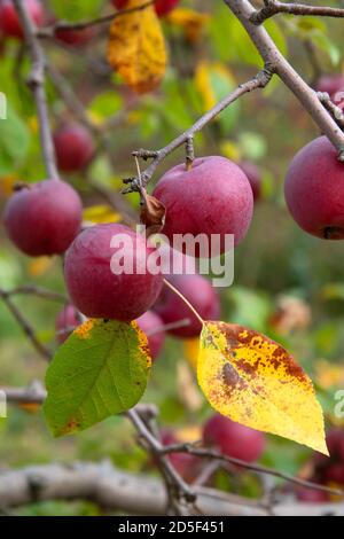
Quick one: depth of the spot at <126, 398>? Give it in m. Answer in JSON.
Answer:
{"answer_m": 0.740}
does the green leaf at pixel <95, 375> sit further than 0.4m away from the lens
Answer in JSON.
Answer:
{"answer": true}
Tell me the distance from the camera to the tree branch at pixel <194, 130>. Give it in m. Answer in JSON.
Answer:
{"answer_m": 0.671}
